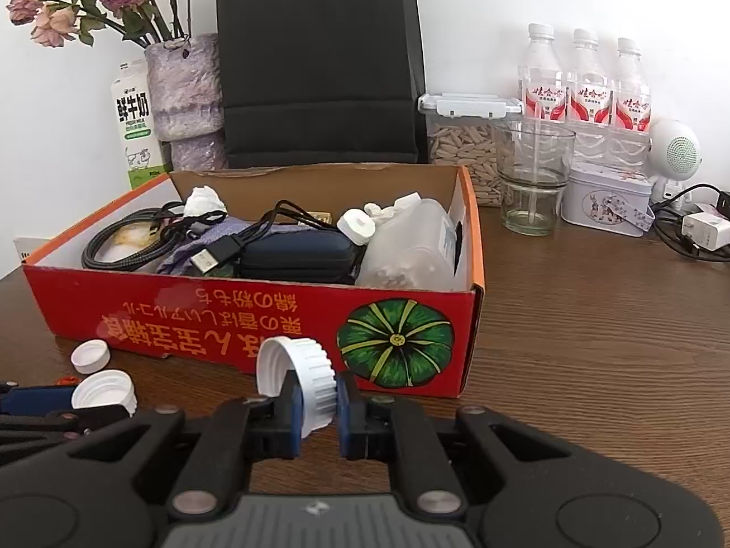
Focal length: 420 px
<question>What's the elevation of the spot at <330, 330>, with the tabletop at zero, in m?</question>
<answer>0.045 m</answer>
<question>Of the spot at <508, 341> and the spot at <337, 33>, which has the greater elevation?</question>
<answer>The spot at <337, 33></answer>
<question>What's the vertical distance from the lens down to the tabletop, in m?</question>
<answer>0.170 m</answer>
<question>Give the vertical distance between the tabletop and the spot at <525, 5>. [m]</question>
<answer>0.256 m</answer>
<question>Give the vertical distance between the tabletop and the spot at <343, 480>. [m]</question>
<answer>0.000 m</answer>
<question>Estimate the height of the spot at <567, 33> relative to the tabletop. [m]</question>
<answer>0.220 m</answer>
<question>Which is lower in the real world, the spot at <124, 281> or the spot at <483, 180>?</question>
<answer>The spot at <483, 180></answer>
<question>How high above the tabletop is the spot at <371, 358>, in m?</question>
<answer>0.028 m</answer>
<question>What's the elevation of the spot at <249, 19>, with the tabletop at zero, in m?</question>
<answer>0.244 m</answer>
